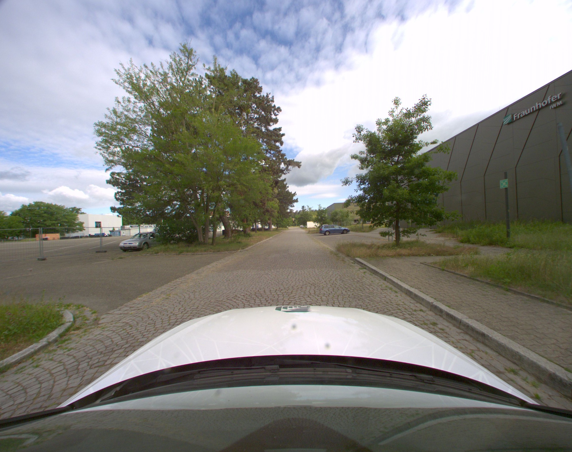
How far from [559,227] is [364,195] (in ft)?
36.0

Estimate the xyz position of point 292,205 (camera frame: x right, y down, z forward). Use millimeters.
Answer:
(596, -5242, 57818)

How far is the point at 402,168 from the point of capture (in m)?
10.1

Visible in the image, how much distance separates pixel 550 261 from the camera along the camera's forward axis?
161 inches

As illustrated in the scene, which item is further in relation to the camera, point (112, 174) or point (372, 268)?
point (112, 174)

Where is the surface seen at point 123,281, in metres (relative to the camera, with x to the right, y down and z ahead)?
(-5.25, 1.76, 6.74)

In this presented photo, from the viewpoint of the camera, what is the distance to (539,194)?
49.9 feet

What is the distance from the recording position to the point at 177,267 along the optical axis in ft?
29.4

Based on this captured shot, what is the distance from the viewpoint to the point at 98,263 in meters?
11.2

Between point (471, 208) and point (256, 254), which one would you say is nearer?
point (256, 254)

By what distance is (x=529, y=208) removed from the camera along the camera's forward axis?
1592 cm

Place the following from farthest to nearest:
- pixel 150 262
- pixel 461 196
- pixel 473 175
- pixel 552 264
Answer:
pixel 461 196 > pixel 473 175 > pixel 150 262 > pixel 552 264

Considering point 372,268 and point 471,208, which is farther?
point 471,208

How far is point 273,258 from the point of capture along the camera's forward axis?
1008 cm

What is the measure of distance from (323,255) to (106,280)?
27.7ft

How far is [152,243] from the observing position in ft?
53.6

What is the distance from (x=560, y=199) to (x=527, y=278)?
16537mm

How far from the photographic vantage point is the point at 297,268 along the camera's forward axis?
292 inches

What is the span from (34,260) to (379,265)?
65.4ft

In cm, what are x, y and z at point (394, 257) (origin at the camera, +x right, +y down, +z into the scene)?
(411, 125, 839)

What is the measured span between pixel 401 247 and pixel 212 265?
8.58 m

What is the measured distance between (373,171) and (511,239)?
24.4 feet

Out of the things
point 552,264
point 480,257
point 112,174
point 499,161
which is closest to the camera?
point 552,264
